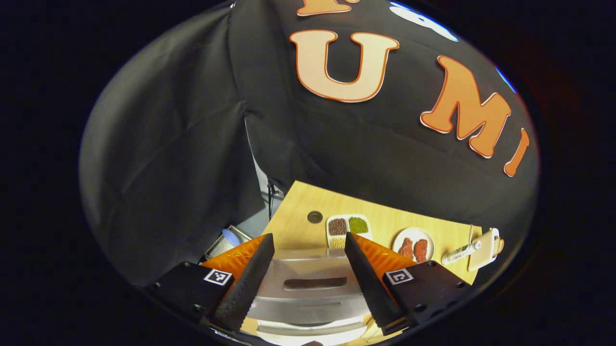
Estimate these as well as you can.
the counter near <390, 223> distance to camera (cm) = 52.2
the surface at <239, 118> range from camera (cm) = 65.4
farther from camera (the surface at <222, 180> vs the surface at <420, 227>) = surface at <222, 180>
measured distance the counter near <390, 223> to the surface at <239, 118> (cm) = 85.9
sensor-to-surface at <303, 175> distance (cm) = 83.2
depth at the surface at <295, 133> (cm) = 64.4
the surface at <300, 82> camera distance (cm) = 45.4
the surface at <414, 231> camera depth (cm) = 46.7
